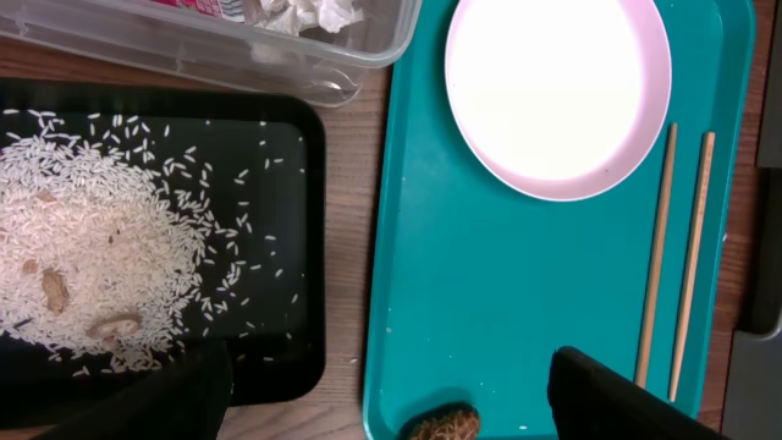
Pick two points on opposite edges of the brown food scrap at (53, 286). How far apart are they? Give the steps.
Real size ≈ 2.7 cm
Opposite edges: (49, 270), (61, 312)
Size in pixels = √((61 - 49)² + (312 - 270)²) = 44 px
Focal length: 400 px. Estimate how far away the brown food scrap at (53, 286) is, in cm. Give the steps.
Depth = focal length × real size / size in pixels = 400 × 2.7 / 44 = 24.5 cm
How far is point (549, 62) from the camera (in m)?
0.305
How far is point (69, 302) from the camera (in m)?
0.241
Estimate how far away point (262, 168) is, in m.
0.265
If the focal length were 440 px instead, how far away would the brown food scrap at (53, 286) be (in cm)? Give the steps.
Depth = focal length × real size / size in pixels = 440 × 2.7 / 44 = 27.0 cm
